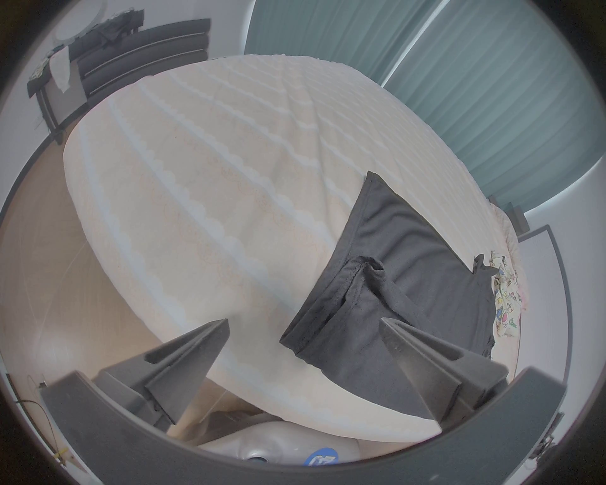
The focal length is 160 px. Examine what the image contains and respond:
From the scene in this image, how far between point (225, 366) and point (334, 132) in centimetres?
38.2

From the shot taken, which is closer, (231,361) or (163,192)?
(231,361)

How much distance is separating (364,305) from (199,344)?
15.5 cm

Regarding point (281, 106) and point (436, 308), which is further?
point (281, 106)

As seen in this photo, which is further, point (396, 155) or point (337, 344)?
point (396, 155)

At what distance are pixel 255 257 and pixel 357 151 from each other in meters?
0.269

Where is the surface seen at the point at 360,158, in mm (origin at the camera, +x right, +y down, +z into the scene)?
(108, -153, 271)

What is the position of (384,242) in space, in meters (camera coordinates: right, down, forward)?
(0.110, 0.000, 0.205)

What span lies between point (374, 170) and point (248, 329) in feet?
1.012

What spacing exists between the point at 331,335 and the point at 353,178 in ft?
0.722

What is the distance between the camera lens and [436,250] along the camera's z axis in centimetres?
25.0

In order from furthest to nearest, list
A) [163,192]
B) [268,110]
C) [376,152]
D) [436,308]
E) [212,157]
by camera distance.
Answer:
[376,152] > [268,110] > [436,308] > [212,157] > [163,192]

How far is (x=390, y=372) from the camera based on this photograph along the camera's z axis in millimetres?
146

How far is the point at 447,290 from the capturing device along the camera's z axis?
22.8 centimetres

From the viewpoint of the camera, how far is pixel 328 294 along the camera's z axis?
6.14 inches

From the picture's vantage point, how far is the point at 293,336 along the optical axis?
0.132 metres

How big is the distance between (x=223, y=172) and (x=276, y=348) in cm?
19.2

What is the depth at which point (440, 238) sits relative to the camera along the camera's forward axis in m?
0.269

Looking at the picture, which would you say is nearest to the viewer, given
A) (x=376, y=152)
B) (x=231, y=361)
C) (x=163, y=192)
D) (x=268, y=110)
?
(x=231, y=361)

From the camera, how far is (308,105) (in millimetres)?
285

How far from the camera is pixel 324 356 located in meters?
0.133

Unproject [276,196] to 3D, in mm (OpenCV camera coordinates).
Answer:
(-28, -52, 183)

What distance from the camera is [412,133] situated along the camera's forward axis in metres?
0.491
